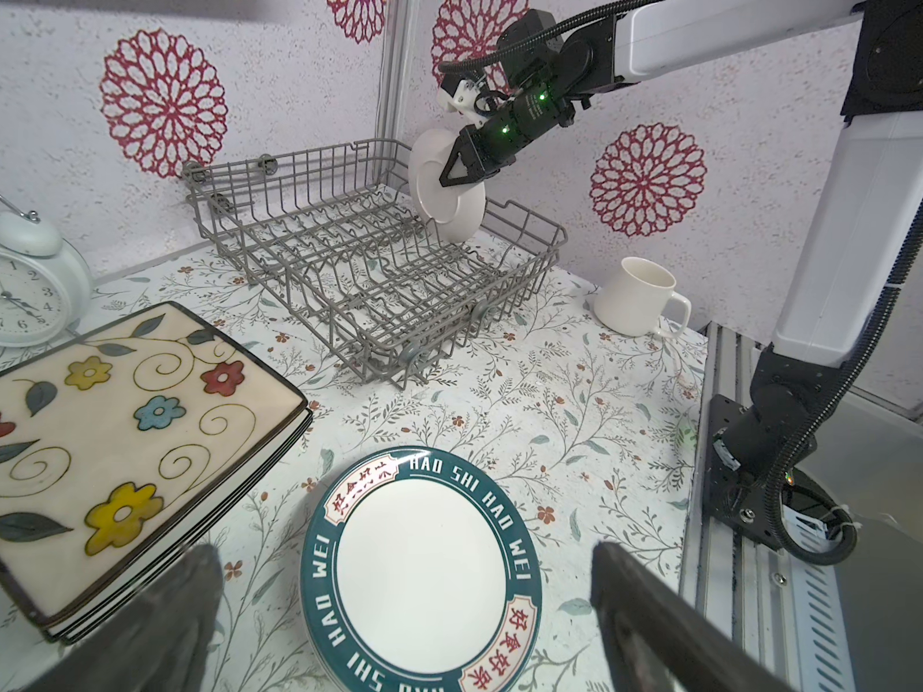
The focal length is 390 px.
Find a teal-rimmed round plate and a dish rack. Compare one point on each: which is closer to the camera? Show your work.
Teal-rimmed round plate: at (419, 554), depth ≈ 31.9 cm
Dish rack: at (311, 220), depth ≈ 71.5 cm
Depths: 31.9 < 71.5
Answer: teal-rimmed round plate
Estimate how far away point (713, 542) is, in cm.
38.4
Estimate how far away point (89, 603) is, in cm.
23.1
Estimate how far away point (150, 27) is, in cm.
47.4
